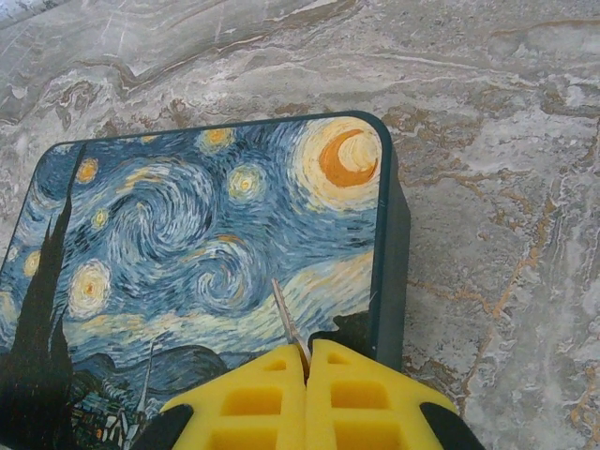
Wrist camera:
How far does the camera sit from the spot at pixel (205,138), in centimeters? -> 14.1cm
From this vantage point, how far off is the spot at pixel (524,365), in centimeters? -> 14.5cm
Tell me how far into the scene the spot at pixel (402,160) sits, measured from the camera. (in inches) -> 7.5in
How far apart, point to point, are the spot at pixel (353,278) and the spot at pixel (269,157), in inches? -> 2.0in
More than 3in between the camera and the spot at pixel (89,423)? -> Yes
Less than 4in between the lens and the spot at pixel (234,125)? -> No
